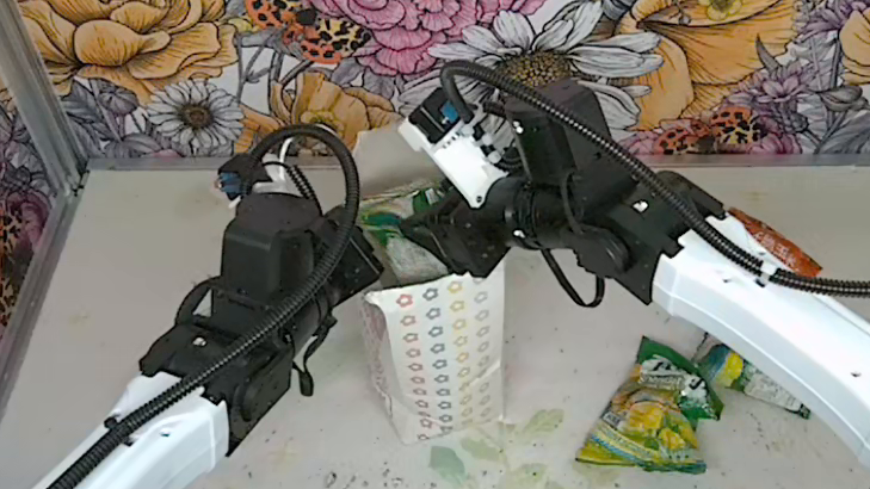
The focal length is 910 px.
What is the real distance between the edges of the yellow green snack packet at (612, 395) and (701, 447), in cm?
10.7
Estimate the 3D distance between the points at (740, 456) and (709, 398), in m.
0.074
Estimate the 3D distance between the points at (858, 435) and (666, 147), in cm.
79.3
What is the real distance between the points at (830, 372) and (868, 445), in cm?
4.5
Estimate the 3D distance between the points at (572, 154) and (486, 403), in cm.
38.8
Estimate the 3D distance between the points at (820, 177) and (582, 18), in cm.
42.1
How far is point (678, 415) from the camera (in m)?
0.942
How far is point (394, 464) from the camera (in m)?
0.958
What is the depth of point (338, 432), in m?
0.978
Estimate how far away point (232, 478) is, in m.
0.942
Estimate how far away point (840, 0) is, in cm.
109.1
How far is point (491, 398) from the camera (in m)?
0.937
